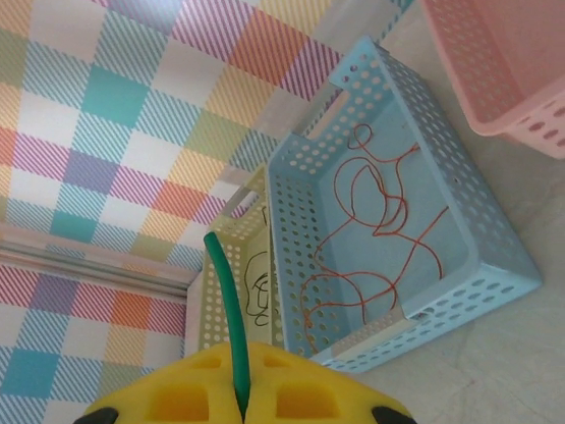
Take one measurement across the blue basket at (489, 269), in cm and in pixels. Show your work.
True size ≈ 21.4 cm
Opposite edges: (277, 266), (466, 153)
Apparent size = √((466 - 277)² + (266 - 153)²) = 220 px
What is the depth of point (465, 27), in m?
0.349
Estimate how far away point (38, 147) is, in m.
0.691
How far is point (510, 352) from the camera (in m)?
0.279
